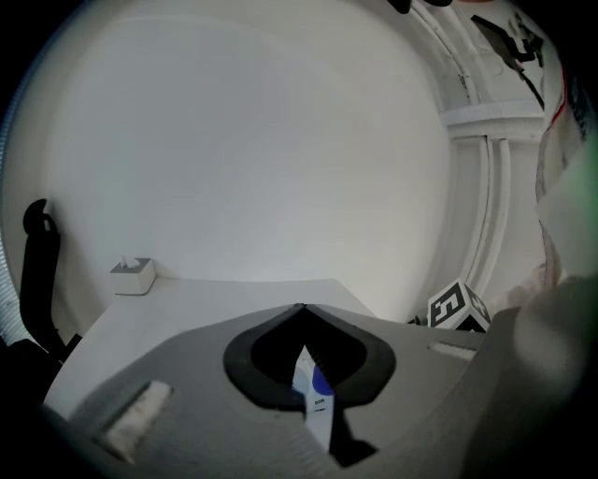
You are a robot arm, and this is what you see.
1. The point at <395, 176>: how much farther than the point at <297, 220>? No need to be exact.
~10 cm
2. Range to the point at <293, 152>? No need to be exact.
~42 cm
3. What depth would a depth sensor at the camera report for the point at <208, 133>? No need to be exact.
~32 cm
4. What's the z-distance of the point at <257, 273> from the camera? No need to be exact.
~49 cm
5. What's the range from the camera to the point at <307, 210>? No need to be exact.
~49 cm
